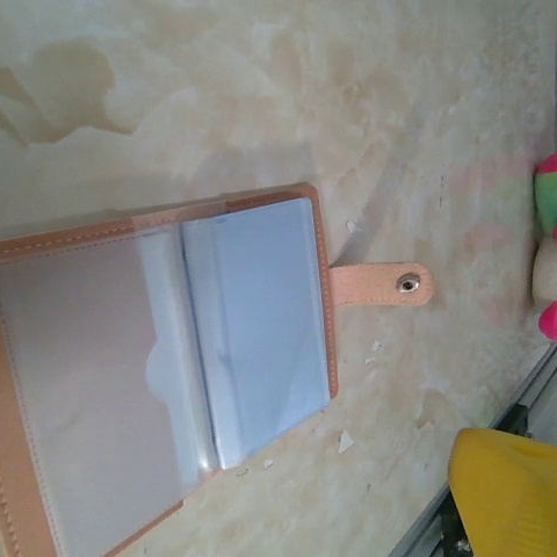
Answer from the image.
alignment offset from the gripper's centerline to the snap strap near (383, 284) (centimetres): 8 right and 3 down
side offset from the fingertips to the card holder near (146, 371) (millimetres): 24 left
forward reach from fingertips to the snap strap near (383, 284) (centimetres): 13
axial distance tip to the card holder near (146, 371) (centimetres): 5
